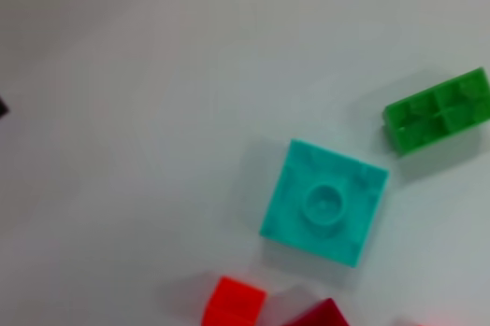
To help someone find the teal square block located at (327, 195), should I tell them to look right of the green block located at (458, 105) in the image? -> no
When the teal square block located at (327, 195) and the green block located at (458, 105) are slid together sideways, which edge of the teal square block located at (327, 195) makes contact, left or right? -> right
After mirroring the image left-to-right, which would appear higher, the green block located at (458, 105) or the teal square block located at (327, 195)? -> the green block
